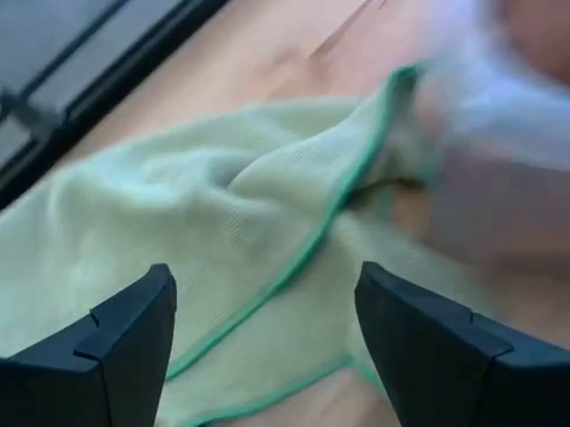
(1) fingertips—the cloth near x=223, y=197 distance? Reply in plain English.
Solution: It measures 12.9 cm.
